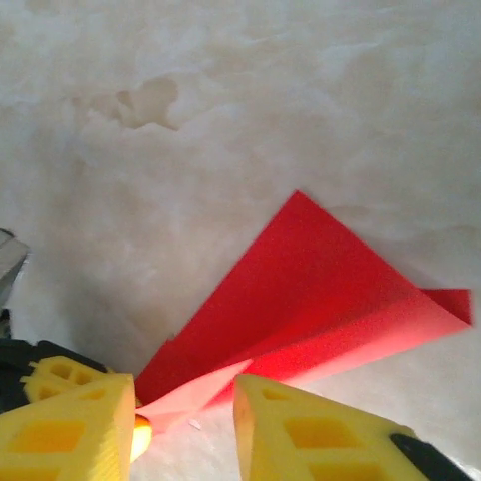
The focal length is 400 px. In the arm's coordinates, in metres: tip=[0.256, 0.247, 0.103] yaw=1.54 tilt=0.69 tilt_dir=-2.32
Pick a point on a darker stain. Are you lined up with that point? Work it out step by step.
Darker stain: at (147, 100)
Going straight down, the gripper lands at: (294, 322)
Error right in the picture ≈ -0.077 m
Error up in the picture ≈ 0.111 m
Picture right, in the arm's axes = (cos(yaw), sin(yaw)) = (cos(1.54), sin(1.54)) = (0.031, 1.000)
Picture up, in the arm's axes = (-sin(yaw), cos(yaw)) = (-1.000, 0.031)
Move = error right * picture right + error up * picture up = -0.077 * (0.031, 1.000) + 0.111 * (-1.000, 0.031) = (-0.113, -0.074) m
Target = tip + move = (0.256, 0.247) + (-0.113, -0.074) = (0.143, 0.173) m
Length of the move = sqrt((-0.113)^2 + (-0.074)^2) = 0.135 m
Lined up (within 0.02 m)? 0.135 >= 0.02, so no
